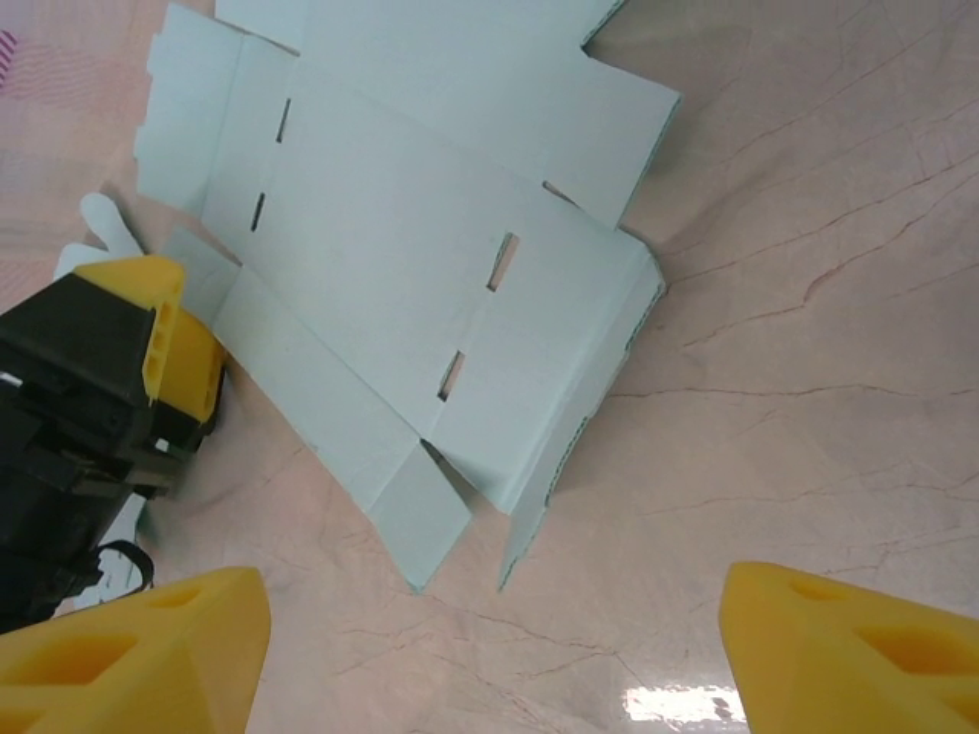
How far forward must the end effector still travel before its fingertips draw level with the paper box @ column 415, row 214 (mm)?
Approx. 160 millimeters.
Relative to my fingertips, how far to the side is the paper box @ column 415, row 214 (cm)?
Estimate: 2.8 centimeters to the left.
